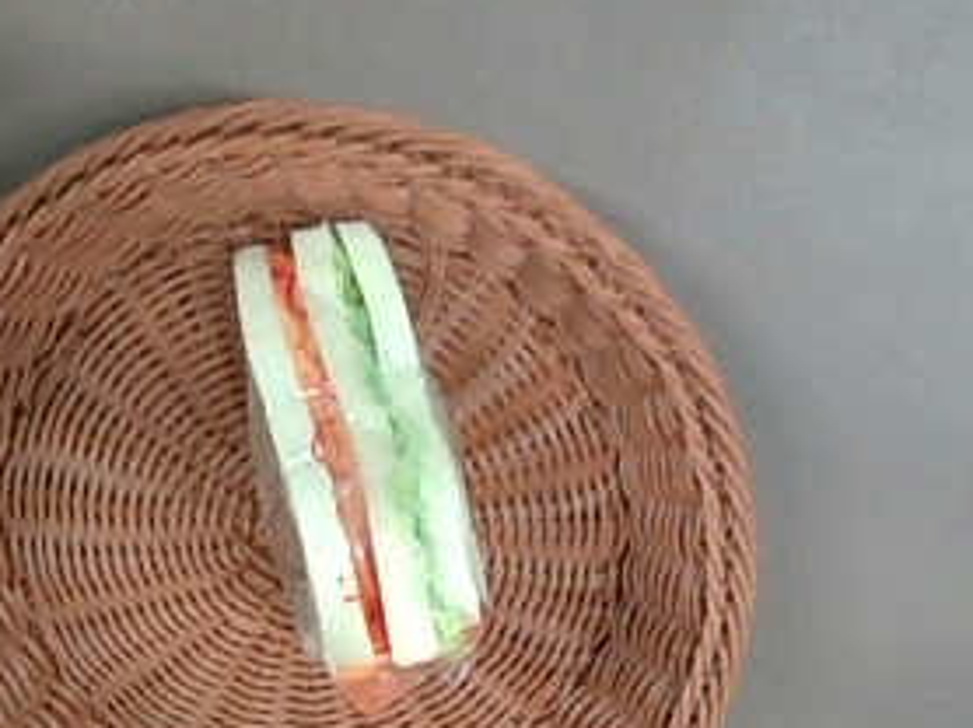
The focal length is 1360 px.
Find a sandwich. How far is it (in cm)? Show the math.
Pixel: (355, 432)
Opposite edges: (270, 484), (450, 440)
Size in pixels = √((450 - 270)² + (484 - 440)²) = 185 px
Real size ≈ 5.3 cm
Distance = focal length × real size / size in pixels = 1360 × 5.3 / 185 = 39.0 cm
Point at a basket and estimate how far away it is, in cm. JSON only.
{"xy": [96, 670], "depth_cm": 49.2}
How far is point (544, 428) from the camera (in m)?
0.459
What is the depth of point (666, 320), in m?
0.407
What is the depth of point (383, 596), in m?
0.366
